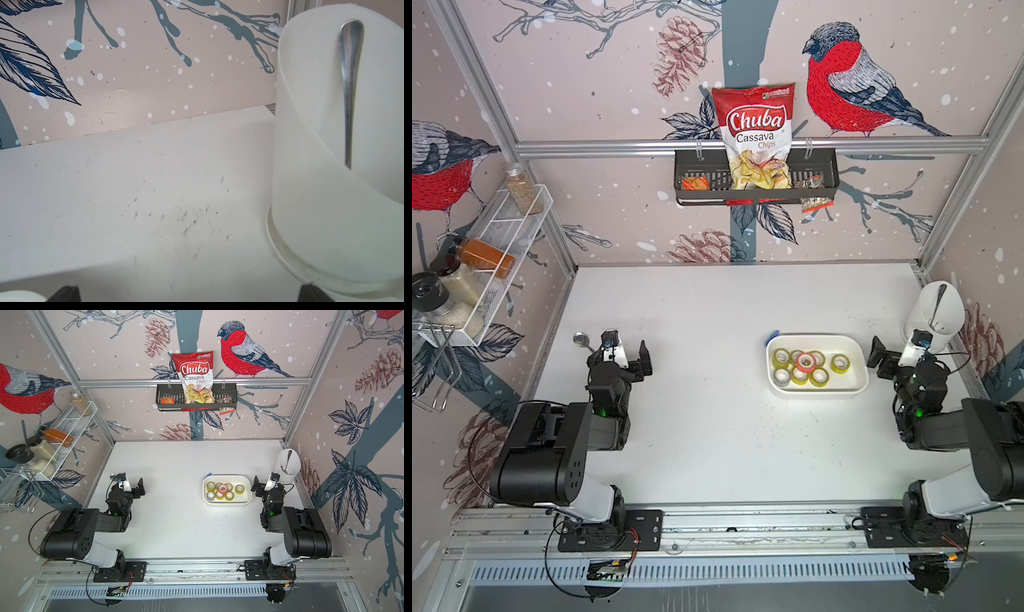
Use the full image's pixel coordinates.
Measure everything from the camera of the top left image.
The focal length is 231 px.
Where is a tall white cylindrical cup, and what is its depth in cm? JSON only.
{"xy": [356, 211], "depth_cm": 13.4}
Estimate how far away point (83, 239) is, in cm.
25.4
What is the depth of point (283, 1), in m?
0.416
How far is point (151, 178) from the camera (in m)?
0.327
